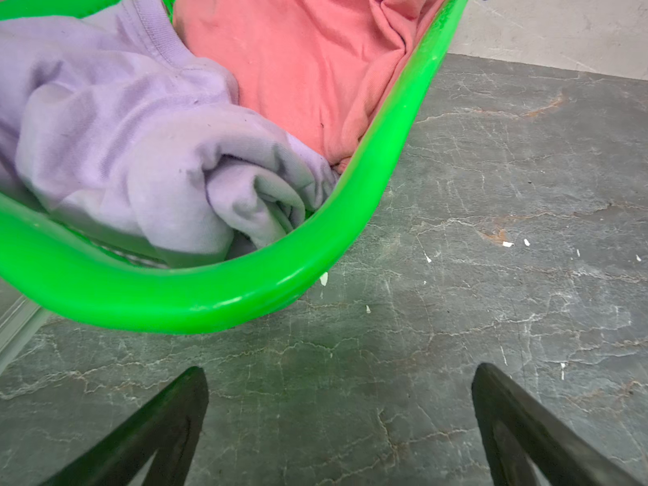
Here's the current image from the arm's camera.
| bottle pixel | no bottle in this image |
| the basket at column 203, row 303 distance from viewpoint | 68 mm |
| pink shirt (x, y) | column 296, row 63 |
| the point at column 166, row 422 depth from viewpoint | 80 mm |
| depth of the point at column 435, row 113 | 272 mm |
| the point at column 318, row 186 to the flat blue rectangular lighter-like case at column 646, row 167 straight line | not in view |
